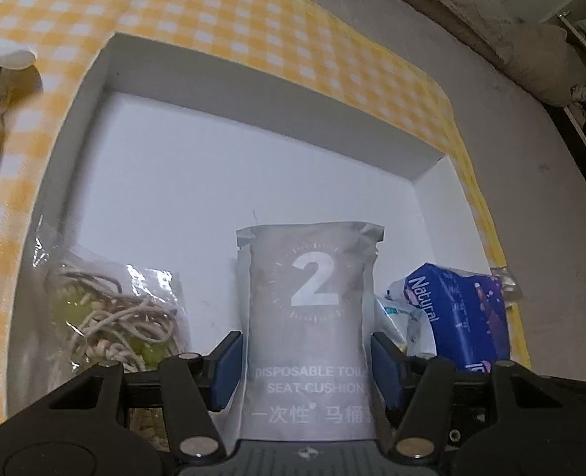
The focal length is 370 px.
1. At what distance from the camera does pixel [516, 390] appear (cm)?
7.7 cm
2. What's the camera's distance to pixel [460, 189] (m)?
0.321 m
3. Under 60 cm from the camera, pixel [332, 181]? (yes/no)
Yes
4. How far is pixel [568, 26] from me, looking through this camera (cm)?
102.9 cm
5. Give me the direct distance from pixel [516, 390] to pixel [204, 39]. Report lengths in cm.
36.6 cm
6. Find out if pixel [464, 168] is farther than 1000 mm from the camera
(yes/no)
No
